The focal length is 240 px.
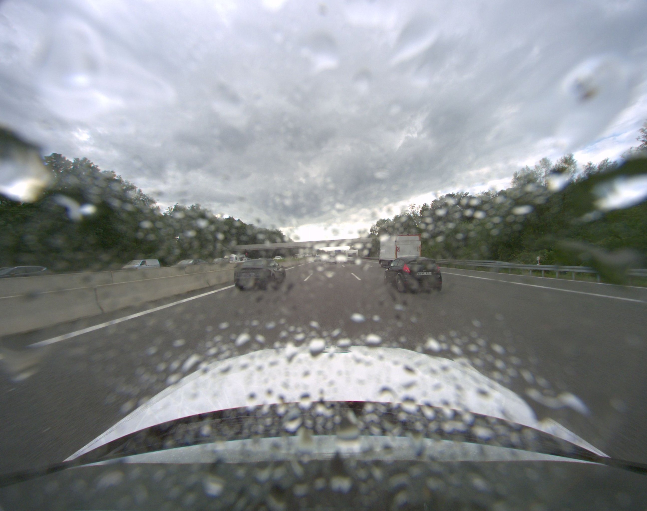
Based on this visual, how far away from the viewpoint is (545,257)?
60.7 ft

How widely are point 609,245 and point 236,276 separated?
20.9 m

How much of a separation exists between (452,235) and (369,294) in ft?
93.6

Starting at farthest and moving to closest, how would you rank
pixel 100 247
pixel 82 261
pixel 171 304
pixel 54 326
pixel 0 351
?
1. pixel 100 247
2. pixel 82 261
3. pixel 171 304
4. pixel 54 326
5. pixel 0 351

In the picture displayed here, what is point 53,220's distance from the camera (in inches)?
1457

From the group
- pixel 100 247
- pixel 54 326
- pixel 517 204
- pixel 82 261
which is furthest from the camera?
pixel 100 247

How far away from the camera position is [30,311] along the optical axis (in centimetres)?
530

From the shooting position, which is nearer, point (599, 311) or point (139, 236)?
point (599, 311)

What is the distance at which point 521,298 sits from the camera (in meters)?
7.97

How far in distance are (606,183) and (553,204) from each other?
3.32m

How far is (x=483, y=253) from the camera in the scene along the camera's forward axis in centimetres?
2652

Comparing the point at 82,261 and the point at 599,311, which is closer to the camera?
the point at 599,311

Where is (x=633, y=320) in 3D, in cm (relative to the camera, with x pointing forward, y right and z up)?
(521, 658, -141)

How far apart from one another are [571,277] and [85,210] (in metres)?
60.3

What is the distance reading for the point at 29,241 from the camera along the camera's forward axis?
3298 centimetres

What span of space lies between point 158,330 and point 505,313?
7.94m

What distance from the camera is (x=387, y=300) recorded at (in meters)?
8.05

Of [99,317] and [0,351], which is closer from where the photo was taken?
[0,351]

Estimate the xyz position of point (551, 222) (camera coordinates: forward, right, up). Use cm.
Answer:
(1952, 1800, 252)

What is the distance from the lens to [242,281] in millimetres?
9370

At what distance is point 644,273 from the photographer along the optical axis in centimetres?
1092

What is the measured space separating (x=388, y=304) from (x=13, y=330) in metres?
8.49

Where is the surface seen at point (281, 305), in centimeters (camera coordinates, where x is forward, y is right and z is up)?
(740, -143, -155)
